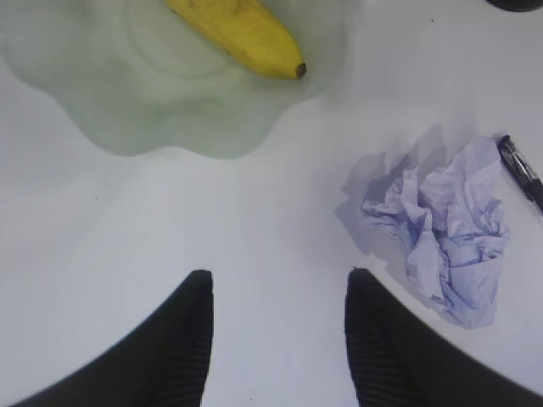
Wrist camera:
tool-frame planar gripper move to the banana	left 0.9 inches, up 2.9 inches
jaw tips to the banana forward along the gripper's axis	6.8 inches
